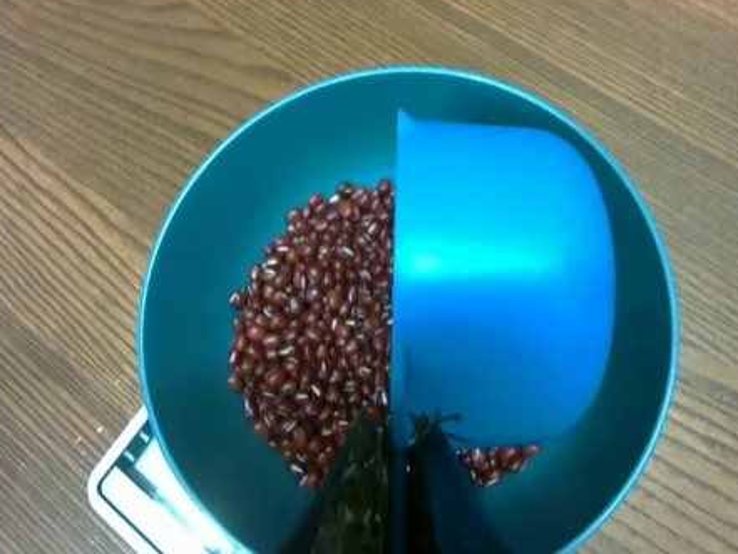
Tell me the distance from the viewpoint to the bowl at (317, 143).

roughly 209 millimeters

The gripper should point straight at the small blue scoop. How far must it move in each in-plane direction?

right: 18 millimeters and up: 29 millimeters

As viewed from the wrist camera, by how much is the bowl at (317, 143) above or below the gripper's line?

up: 22 millimeters

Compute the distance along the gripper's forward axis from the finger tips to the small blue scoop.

roughly 26 millimeters

